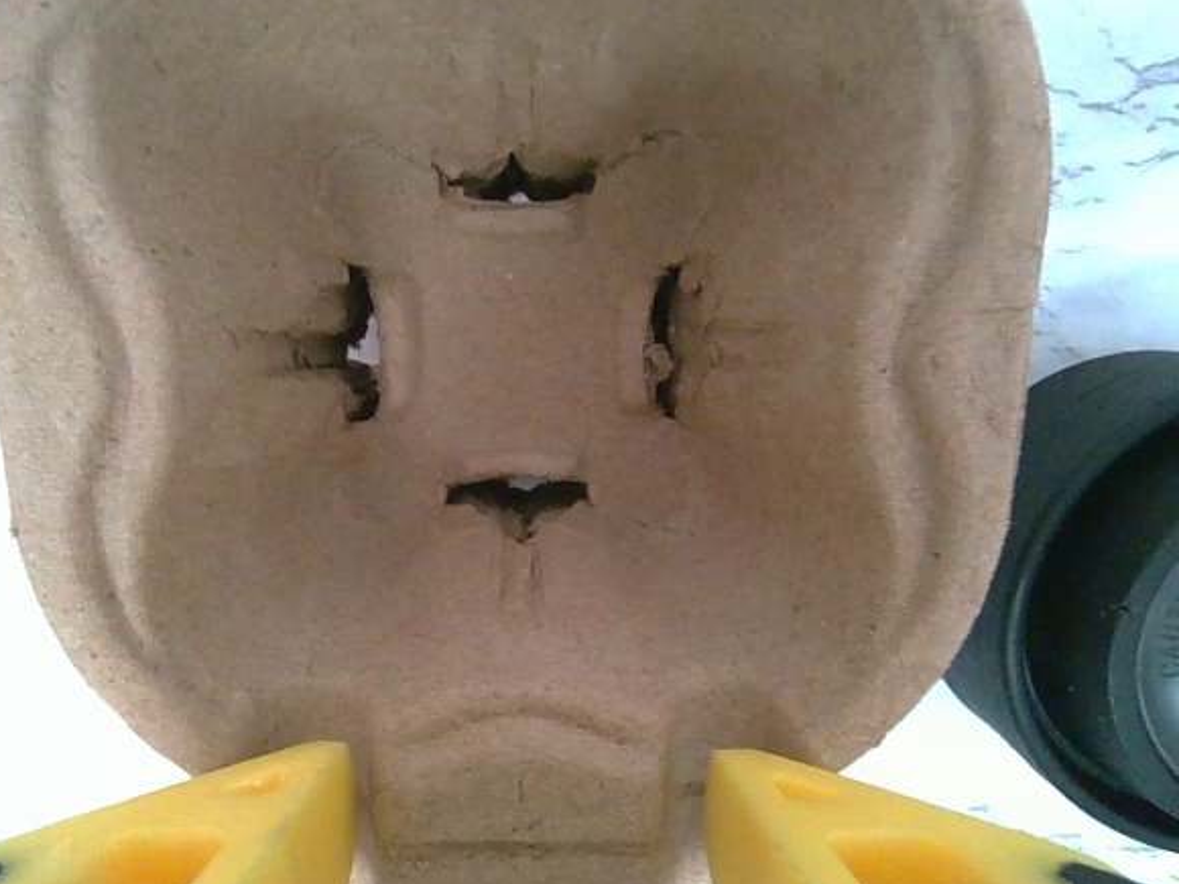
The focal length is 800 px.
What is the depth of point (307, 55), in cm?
8.4
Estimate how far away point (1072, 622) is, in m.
0.128
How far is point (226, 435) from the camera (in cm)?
9.0
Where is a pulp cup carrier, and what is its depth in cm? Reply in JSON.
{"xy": [507, 287], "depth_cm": 10.8}
